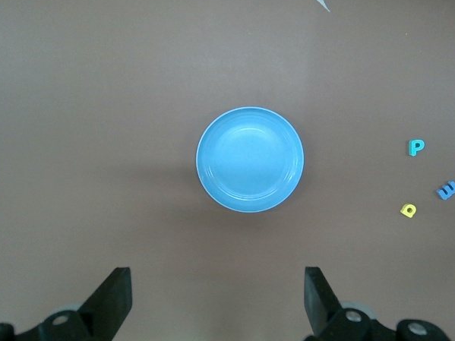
Question: Fingertips to the blue plate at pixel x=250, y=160: how far? I need it in cm.
Answer: roughly 40.1 centimeters

